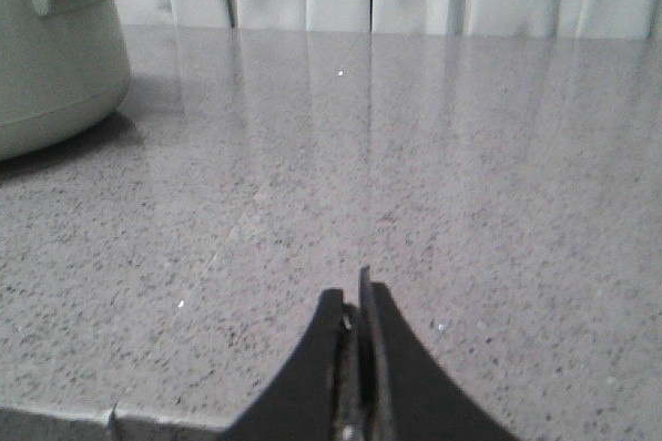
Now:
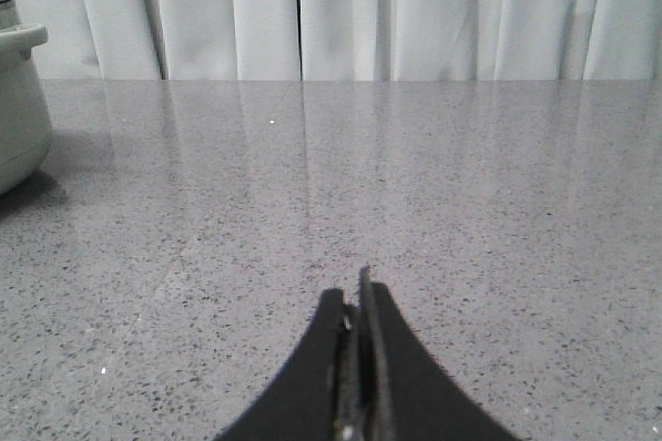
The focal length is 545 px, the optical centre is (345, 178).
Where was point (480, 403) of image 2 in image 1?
[560, 368]
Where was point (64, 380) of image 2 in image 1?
[145, 310]
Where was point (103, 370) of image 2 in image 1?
[181, 303]
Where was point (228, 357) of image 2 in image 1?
[301, 300]
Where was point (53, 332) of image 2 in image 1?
[134, 264]
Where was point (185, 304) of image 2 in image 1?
[259, 246]
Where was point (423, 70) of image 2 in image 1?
[499, 24]
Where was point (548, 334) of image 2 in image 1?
[634, 304]
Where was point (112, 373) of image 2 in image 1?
[190, 307]
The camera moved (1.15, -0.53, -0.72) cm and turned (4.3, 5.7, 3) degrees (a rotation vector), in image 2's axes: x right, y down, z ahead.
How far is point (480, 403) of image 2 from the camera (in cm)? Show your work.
Same point in image 1: (560, 368)
Lens distortion: small
With the camera's turn undone = (560, 368) rotated by (-4.3, -5.7, -3) degrees = (515, 397)
Shift in x = 515 − 480 = 35 px
Pixels from centre = 515 − 345 = 170 px
Depth = (focal length × move right − pixels from centre × move ahead) / shift = (545 × 1.15 − 170 × (-0.72)) / 35 = (626.75 − (-122.4)) / 35 = 749.15 / 35 = 21.4 cm
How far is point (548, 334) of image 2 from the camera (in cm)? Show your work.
Same point in image 1: (634, 304)
Lens distortion: small
With the camera's turn undone = (634, 304) rotated by (-4.3, -5.7, -3) degrees = (579, 327)
Shift in x = 579 − 548 = 31 px
Pixels from centre = 579 − 345 = 234 px
Depth = (focal length × move right − pixels from centre × move ahead) / shift = (545 × 1.15 − 234 × (-0.72)) / 31 = (626.75 − (-168.48)) / 31 = 795.23 / 31 = 25.7 cm
